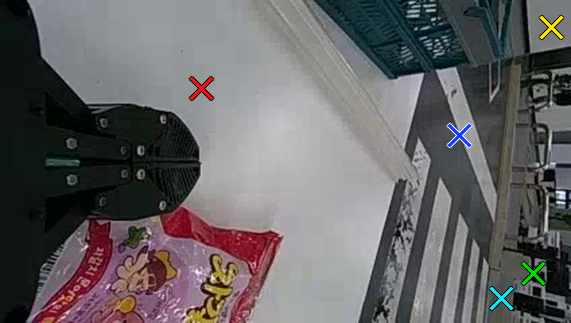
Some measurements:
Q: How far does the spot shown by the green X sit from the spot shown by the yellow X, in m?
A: 6.77 m.
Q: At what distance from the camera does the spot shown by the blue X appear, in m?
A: 3.62 m.
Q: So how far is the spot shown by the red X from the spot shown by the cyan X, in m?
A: 7.23 m.
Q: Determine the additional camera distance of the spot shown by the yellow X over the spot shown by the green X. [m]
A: 1.41 m.
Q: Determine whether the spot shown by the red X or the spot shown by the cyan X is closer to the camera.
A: The spot shown by the red X.
